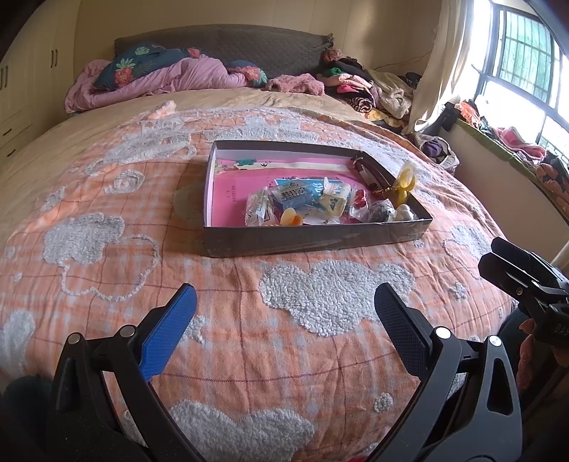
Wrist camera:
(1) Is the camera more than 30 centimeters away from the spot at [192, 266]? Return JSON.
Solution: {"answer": false}
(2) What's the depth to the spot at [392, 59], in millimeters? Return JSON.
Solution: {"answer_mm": 1607}
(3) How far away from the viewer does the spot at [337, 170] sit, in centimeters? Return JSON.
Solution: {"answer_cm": 40.6}
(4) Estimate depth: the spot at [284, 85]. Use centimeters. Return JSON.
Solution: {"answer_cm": 125.4}
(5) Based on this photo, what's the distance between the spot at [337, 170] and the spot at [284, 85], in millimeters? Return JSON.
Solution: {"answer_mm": 1200}
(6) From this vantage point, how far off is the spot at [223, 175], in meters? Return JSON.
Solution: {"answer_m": 0.324}
